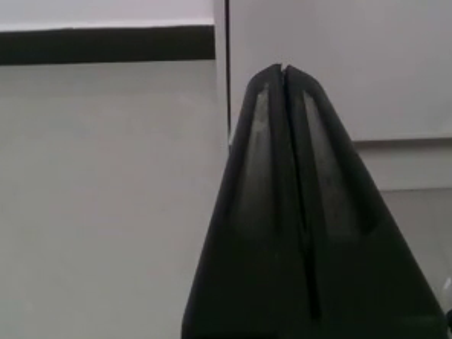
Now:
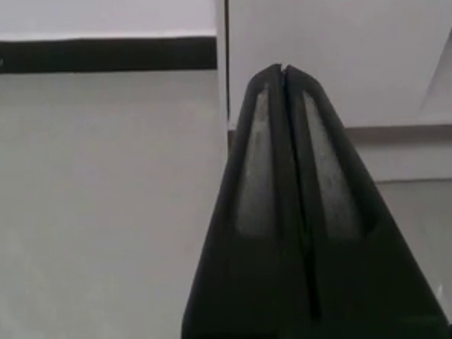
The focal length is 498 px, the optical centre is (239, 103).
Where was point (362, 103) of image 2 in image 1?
[381, 117]
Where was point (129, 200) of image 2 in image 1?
[121, 213]
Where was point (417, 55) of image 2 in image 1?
[448, 69]
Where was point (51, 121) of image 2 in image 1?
[34, 121]
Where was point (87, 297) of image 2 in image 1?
[78, 325]
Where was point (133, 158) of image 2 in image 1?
[125, 164]
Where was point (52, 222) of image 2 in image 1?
[38, 238]
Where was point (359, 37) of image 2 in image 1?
[383, 51]
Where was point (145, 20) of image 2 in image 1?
[136, 8]
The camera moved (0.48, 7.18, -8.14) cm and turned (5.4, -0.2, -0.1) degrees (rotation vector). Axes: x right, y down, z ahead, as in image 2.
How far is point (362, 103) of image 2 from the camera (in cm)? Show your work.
Same point in image 1: (381, 117)
Lens distortion: small
With the camera's turn undone = (381, 117) rotated by (-5.4, 0.2, 0.1) degrees = (384, 165)
Parallax in y = 165 − 103 = 62 px
Pixels from centre = 165 − 103 = 62 px
Depth = (focal length × move down − pixels from centre × move ahead) ÷ parallax = (498 × 7.18 − 62 × (-8.14)) ÷ 62 = (3575.64 − (-504.68)) ÷ 62 = 4080.32 ÷ 62 = 65.8 cm
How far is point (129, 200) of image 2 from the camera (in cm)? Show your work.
Same point in image 1: (121, 213)
Lens distortion: small
With the camera's turn undone = (121, 213) rotated by (-5.4, 0.2, 0.1) degrees = (120, 263)
Parallax in y = 263 − 200 = 63 px
Pixels from centre = 263 − 103 = 160 px
Depth = (focal length × move down − pixels from centre × move ahead) ÷ parallax = (498 × 7.18 − 160 × (-8.14)) ÷ 63 = (3575.64 − (-1302.4)) ÷ 63 = 4878.04 ÷ 63 = 77.4 cm
